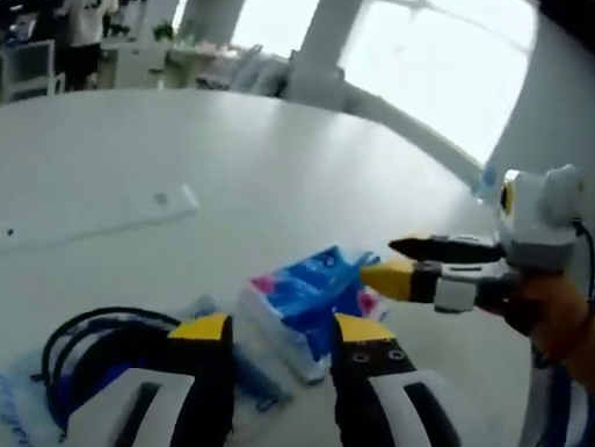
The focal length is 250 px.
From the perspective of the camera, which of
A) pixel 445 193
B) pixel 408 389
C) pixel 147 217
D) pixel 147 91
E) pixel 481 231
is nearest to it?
pixel 408 389

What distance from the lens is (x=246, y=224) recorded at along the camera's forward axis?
0.29 metres

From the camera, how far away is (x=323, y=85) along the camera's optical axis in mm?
1215

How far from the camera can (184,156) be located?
0.35 m

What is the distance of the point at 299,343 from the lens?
172 millimetres

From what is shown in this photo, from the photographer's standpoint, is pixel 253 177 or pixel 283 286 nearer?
pixel 283 286

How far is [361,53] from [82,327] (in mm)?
2767

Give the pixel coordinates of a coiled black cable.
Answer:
(102, 347)

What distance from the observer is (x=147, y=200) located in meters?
0.25

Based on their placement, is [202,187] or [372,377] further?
[202,187]

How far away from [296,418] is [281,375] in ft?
0.13

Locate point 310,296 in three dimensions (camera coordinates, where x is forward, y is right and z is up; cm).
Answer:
(19.4, 1.1, -5.9)

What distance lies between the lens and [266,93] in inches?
77.20

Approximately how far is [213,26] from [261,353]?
16.682ft

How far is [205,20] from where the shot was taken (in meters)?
3.34

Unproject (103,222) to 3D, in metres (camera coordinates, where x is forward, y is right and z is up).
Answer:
(0.200, -0.202, -0.001)

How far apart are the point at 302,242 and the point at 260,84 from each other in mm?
1981

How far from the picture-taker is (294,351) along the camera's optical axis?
0.17m
